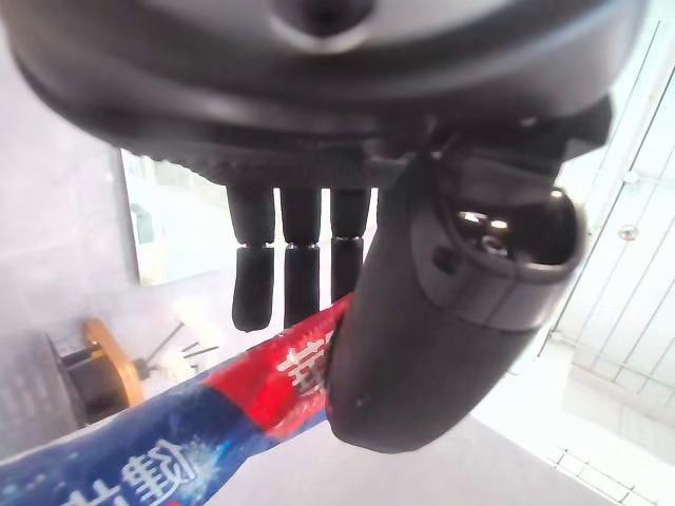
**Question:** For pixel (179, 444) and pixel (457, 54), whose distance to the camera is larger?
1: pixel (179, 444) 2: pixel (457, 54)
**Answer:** 1: pixel (179, 444)

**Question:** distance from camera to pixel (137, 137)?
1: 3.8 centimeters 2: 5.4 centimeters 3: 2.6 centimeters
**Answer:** 2: 5.4 centimeters

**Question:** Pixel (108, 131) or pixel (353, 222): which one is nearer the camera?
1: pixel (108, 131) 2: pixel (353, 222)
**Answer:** 1: pixel (108, 131)

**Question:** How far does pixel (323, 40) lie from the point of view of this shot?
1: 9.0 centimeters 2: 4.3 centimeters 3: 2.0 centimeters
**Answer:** 2: 4.3 centimeters

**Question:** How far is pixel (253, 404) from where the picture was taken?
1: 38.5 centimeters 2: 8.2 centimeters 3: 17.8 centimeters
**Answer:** 2: 8.2 centimeters

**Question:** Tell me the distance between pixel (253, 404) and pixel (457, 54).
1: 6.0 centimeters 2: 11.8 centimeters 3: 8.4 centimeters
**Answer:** 3: 8.4 centimeters

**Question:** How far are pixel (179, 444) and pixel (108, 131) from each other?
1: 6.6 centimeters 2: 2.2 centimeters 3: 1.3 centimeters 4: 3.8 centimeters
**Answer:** 1: 6.6 centimeters

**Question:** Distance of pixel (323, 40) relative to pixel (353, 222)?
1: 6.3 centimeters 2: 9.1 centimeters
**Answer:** 2: 9.1 centimeters

